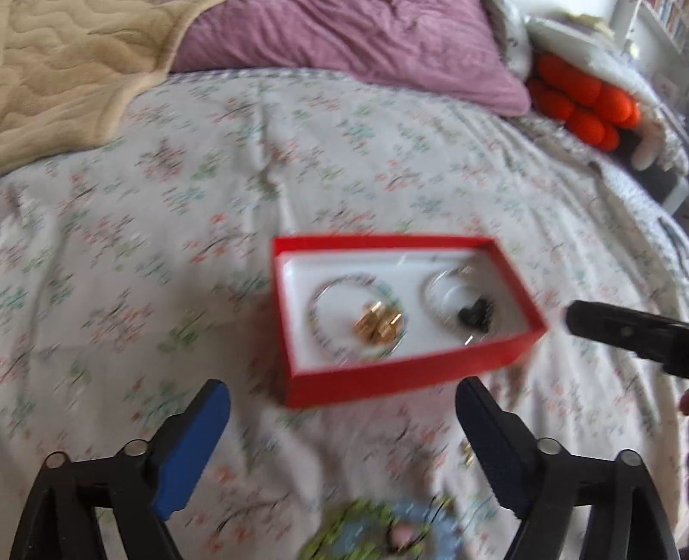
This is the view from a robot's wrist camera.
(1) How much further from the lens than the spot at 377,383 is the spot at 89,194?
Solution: 8.6 centimetres
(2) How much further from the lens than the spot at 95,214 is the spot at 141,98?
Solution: 7.7 centimetres
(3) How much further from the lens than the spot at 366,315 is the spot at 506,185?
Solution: 20.2 centimetres
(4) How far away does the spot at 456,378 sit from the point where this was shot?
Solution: 21.0 centimetres
